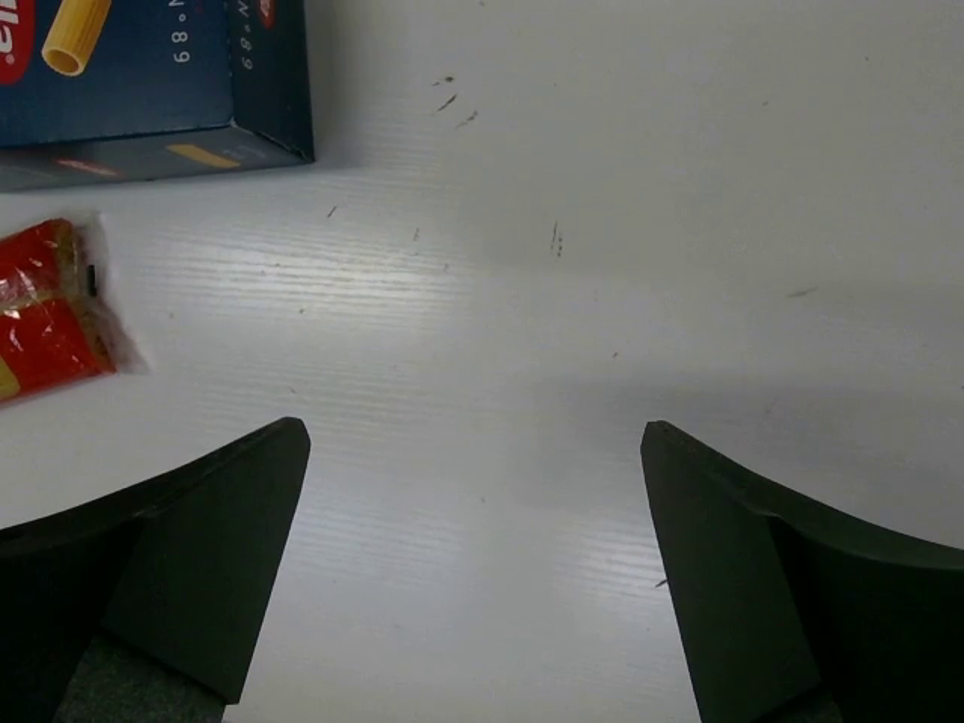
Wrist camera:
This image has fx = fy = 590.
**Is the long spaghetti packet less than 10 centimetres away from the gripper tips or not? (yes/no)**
No

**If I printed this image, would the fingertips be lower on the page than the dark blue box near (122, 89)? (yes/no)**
Yes

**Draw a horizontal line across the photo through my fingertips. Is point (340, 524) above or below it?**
Below

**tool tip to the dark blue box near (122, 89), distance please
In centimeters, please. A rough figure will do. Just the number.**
21

